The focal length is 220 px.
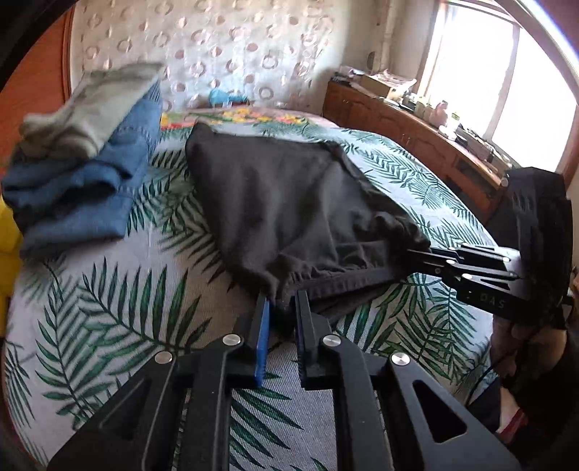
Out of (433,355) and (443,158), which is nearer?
(433,355)

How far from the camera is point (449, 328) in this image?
15.1 centimetres

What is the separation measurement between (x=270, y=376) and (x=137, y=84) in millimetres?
311

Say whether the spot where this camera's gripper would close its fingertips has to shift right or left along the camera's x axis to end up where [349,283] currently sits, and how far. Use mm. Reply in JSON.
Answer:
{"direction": "right", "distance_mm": 46}

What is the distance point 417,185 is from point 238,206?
1.007ft

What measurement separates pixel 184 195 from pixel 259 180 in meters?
0.078

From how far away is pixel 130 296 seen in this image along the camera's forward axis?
5.07 inches

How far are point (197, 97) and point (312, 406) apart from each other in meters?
2.082

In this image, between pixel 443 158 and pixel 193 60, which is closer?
pixel 443 158

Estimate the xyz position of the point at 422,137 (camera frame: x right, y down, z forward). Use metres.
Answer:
(0.907, -0.697, 1.141)

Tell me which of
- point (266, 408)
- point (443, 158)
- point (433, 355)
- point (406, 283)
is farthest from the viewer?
point (443, 158)

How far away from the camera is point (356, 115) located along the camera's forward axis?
1602 mm

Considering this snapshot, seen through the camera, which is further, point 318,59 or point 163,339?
point 318,59

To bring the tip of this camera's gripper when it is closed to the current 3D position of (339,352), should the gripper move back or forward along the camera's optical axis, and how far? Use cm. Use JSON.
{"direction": "back", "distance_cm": 6.2}

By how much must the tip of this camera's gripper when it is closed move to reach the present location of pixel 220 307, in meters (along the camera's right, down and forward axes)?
(-0.042, 0.007, 0.009)

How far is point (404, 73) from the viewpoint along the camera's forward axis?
1332 mm

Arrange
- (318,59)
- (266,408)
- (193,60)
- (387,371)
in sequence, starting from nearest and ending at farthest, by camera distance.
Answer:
1. (387,371)
2. (266,408)
3. (193,60)
4. (318,59)

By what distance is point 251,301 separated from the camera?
0.481 feet

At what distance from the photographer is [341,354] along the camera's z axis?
0.220 feet

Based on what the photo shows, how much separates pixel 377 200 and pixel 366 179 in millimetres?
53

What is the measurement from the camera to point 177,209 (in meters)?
0.193

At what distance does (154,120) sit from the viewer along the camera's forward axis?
0.188m

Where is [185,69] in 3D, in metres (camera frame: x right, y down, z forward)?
(-0.799, -1.410, 1.272)

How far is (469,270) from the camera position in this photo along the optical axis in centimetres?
12.2

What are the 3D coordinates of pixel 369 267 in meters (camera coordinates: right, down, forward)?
(0.065, 0.018, 0.161)

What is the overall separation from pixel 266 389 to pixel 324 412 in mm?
38

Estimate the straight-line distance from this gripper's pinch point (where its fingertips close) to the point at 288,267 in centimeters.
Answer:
2.4
